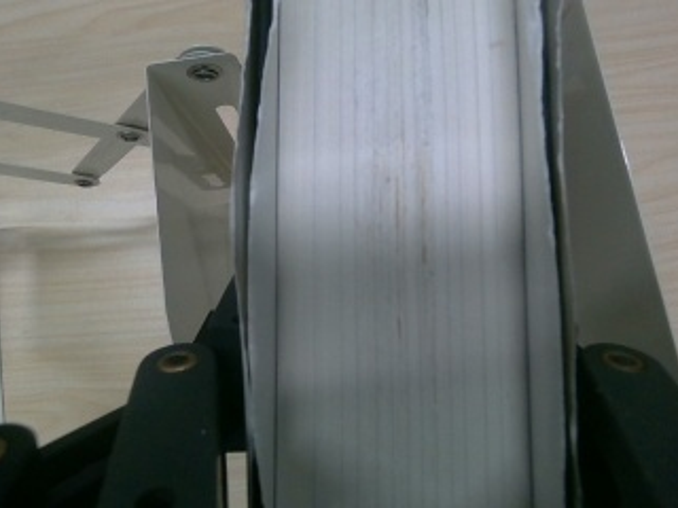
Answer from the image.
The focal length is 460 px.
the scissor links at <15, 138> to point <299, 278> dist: 28.9 cm.
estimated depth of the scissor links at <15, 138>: 27.2 cm.
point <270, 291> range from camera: 6.8 cm.
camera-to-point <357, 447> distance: 6.6 cm.
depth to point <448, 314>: 6.7 cm.
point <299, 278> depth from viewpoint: 6.8 cm.
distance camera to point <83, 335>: 25.9 cm.
